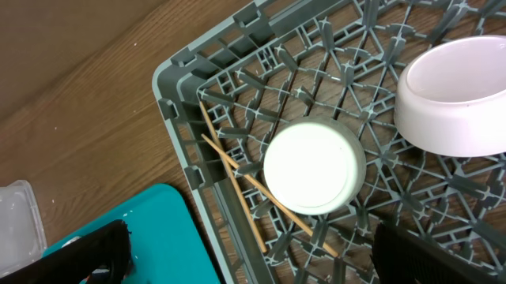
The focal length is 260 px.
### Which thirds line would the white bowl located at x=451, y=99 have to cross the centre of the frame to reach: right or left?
Left

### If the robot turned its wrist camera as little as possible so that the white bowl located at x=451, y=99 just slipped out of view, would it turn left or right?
Left

